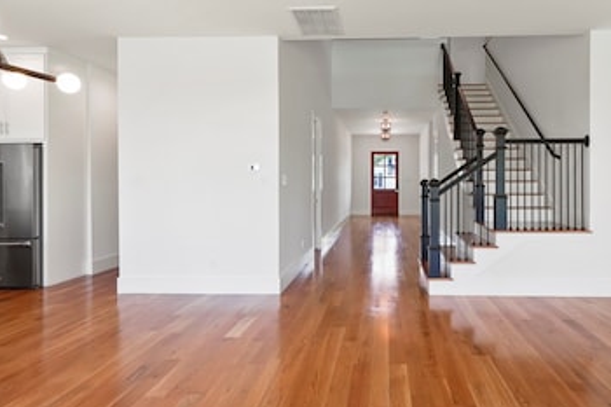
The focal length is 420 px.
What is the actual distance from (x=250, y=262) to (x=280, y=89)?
1.99m

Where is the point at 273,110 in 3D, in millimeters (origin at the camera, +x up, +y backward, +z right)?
(1065, -4816, -314)

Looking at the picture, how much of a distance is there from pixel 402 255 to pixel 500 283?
2.52m

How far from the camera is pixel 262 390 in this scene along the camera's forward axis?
273 cm

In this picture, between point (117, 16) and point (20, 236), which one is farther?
point (20, 236)

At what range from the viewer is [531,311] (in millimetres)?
3853

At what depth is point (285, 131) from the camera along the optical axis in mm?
5126

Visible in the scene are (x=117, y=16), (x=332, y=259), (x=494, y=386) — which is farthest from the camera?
(x=332, y=259)

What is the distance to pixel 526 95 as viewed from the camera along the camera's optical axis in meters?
6.06

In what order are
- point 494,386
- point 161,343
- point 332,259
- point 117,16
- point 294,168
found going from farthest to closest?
1. point 332,259
2. point 294,168
3. point 117,16
4. point 161,343
5. point 494,386

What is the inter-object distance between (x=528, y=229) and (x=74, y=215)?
572cm

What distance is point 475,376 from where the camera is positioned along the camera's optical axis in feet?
8.81

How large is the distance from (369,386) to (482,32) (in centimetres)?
372

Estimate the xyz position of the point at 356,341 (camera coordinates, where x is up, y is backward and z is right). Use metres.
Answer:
(-1.08, -3.42, 0.45)

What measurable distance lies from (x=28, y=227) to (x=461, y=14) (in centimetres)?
550

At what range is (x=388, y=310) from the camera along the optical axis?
4.16 meters

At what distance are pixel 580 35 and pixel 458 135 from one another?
2.77 metres

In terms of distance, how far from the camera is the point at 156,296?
5.08 metres

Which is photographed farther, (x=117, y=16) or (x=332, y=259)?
(x=332, y=259)

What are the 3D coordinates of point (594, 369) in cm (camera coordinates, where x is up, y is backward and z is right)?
(-111, -264, 196)

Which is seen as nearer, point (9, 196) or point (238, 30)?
point (238, 30)

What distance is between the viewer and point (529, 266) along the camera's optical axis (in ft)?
14.2

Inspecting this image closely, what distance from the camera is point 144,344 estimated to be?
362 centimetres
